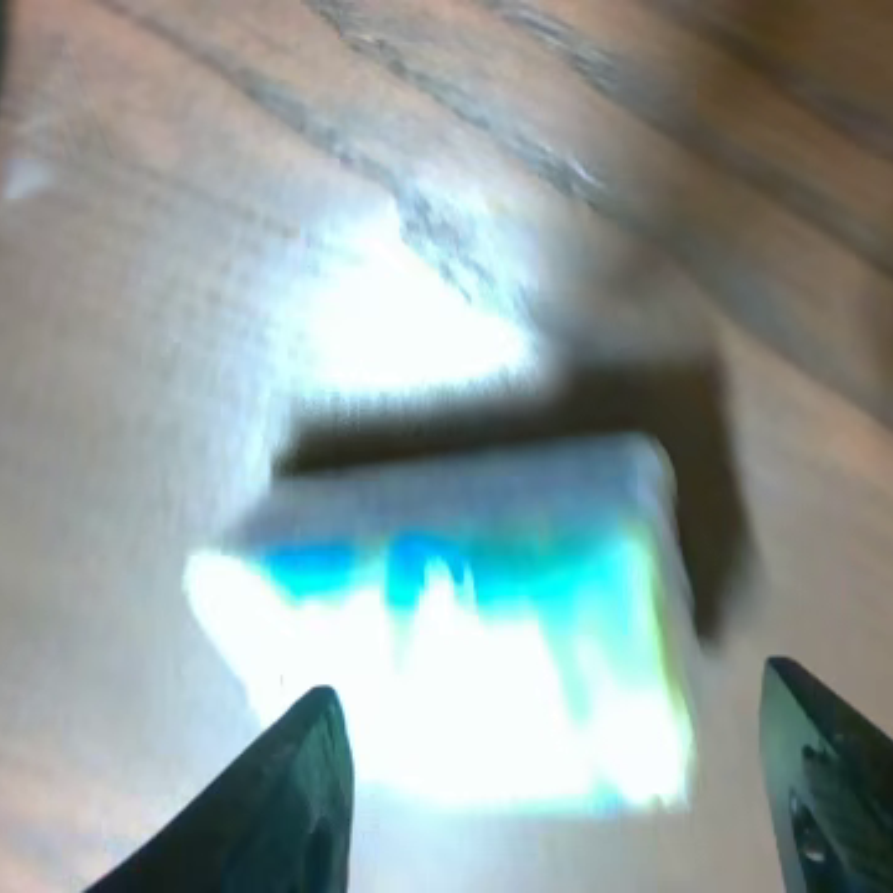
The arm's lateral step to align the jaws with the teal packet near x=457, y=586 is 0.010m left.
The picture puts the teal packet near x=457, y=586 at a depth of 0.115m.
